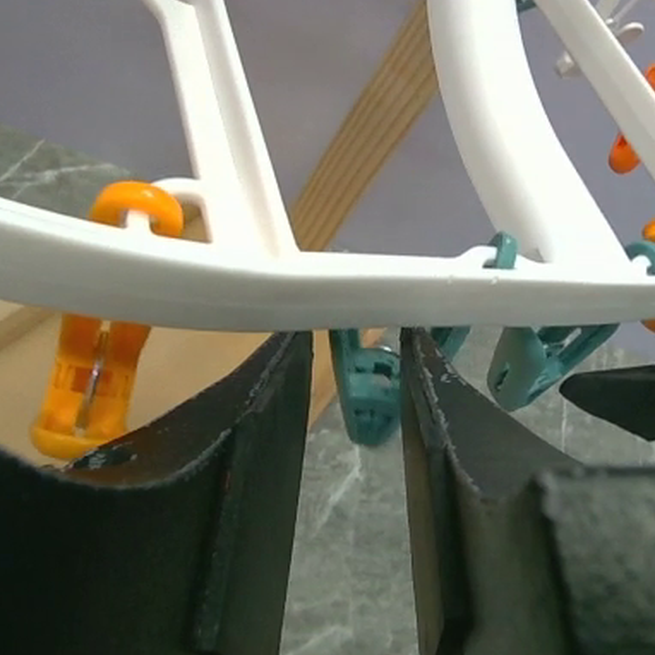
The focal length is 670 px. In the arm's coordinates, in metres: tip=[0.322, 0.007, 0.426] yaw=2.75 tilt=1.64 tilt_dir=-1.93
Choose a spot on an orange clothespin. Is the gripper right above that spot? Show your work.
Orange clothespin: pixel (84, 407)
Spot straight below the gripper: (343, 349)
Gap right in the picture ~ -0.048 m
Gap up in the picture ~ -0.037 m
Picture right, in the arm's axes = (cos(yaw), sin(yaw)) = (cos(2.75), sin(2.75)) = (-0.924, 0.382)
Picture up, in the arm's axes = (-sin(yaw), cos(yaw)) = (-0.382, -0.924)
Move = gap right * picture right + gap up * picture up = -0.048 * (-0.924, 0.382) + (-0.037) * (-0.382, -0.924) = (0.058, 0.016) m
New position = tip + move = (0.322, 0.007) + (0.058, 0.016) = (0.380, 0.023) m
Length of the move = sqrt(0.058**2 + 0.016**2) = 0.060 m
Lined up (within 0.02 m)? 0.060 >= 0.02, so no
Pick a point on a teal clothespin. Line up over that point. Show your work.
Teal clothespin: pixel (367, 371)
Spot straight below the gripper: (343, 349)
Gap right in the picture ~ 0.007 m
Gap up in the picture ~ -0.002 m
Picture right, in the arm's axes = (cos(yaw), sin(yaw)) = (cos(2.75), sin(2.75)) = (-0.924, 0.382)
Picture up, in the arm's axes = (-sin(yaw), cos(yaw)) = (-0.382, -0.924)
Move = gap right * picture right + gap up * picture up = 0.007 * (-0.924, 0.382) + (-0.002) * (-0.382, -0.924) = (-0.006, 0.005) m
New position = tip + move = (0.322, 0.007) + (-0.006, 0.005) = (0.316, 0.012) m
Length of the move = sqrt((-0.006)**2 + 0.005**2) = 0.008 m
Lined up before the move (within 0.02 m)? 0.008 < 0.02, so yes
